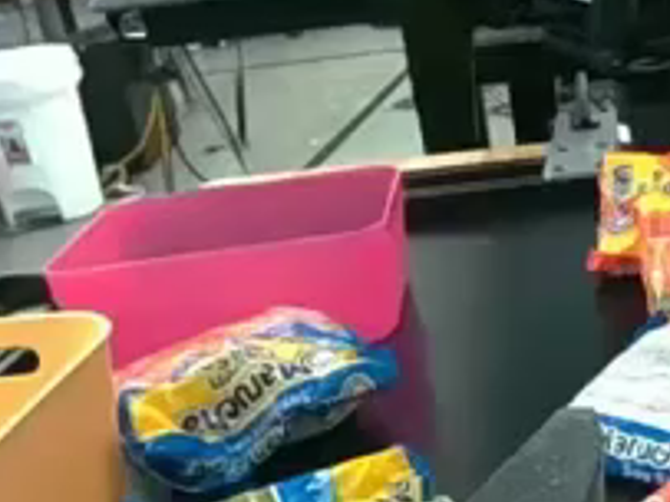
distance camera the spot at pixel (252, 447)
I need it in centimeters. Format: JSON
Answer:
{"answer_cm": 43}
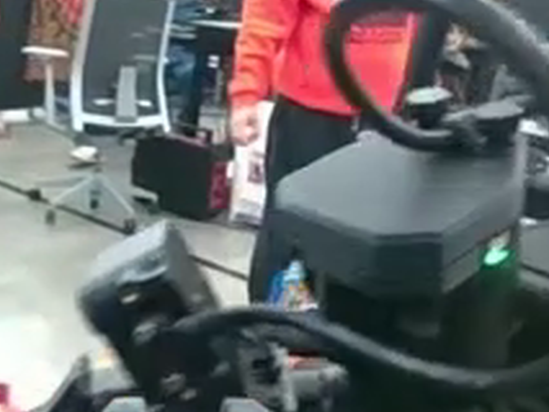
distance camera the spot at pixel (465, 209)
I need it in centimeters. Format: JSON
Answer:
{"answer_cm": 24}
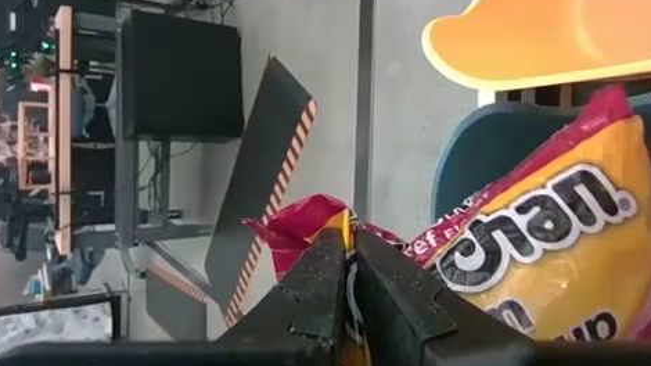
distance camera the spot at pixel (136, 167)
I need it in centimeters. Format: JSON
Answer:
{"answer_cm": 236}
